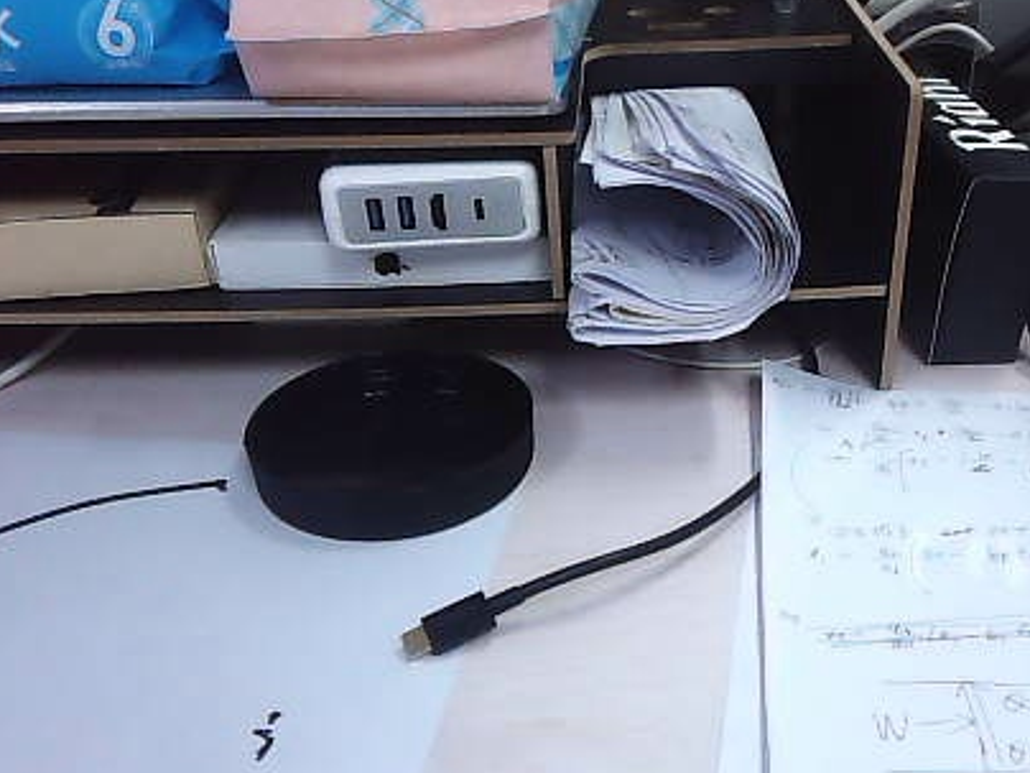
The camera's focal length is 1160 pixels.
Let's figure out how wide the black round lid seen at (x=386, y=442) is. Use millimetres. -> approx. 97 millimetres
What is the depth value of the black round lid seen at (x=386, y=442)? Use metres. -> approx. 0.405 metres
